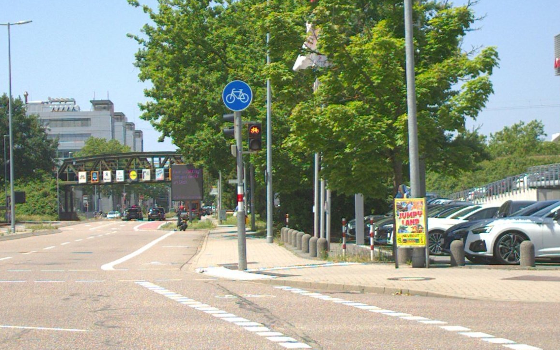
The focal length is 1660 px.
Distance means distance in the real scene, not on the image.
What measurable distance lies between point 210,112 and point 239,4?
16.2 ft

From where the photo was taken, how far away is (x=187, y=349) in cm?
1554

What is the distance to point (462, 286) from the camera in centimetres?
2502

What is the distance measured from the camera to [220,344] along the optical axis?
1600cm

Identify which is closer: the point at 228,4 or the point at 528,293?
the point at 528,293

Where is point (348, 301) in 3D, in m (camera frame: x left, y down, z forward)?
(-0.93, 1.71, 22.68)

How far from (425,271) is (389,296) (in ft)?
16.1

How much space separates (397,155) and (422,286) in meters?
10.0

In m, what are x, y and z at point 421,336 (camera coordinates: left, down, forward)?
(-1.42, 1.62, 16.74)

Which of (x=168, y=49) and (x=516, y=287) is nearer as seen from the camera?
(x=516, y=287)

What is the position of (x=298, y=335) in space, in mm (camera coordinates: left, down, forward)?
(-188, 1632, 17037)

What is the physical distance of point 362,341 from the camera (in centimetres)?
1632

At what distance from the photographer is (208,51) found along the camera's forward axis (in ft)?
213

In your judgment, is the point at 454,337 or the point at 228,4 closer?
the point at 454,337

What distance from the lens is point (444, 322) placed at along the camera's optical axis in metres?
18.6

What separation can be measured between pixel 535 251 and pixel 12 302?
1007cm

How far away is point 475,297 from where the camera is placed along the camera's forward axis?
941 inches

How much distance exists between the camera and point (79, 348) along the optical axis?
15.7m

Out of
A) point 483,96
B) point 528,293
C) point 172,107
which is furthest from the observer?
point 172,107

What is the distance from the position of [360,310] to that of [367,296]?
134 inches

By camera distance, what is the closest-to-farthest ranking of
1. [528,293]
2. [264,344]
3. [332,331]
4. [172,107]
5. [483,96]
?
[264,344], [332,331], [528,293], [483,96], [172,107]

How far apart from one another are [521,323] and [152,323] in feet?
13.6

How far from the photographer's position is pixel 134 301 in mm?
22996
